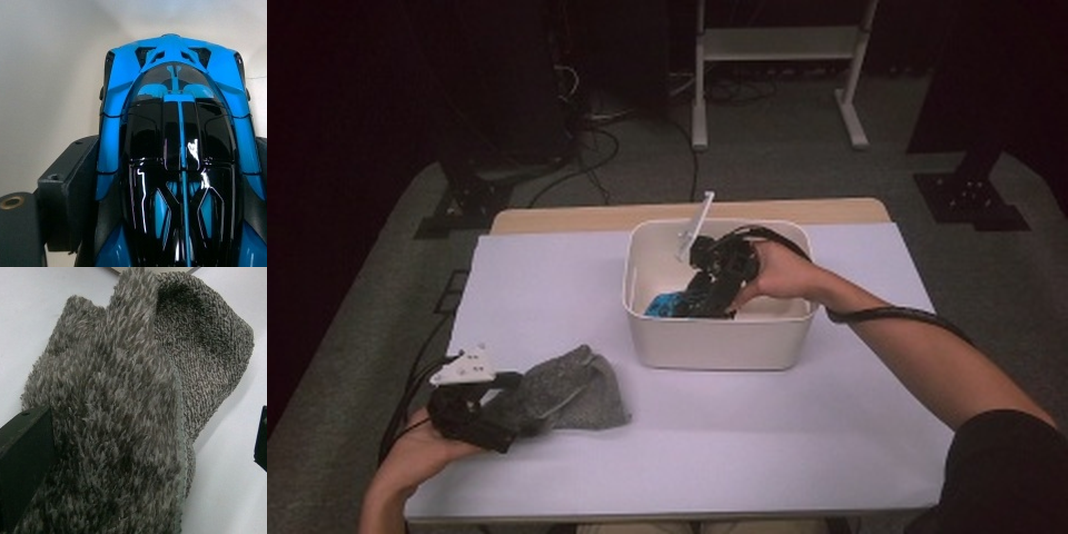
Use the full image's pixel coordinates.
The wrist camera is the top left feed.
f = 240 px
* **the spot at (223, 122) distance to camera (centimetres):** 9
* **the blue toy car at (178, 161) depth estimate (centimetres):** 8
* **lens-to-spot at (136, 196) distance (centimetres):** 8
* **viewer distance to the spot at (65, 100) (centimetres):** 21
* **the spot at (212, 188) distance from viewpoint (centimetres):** 8
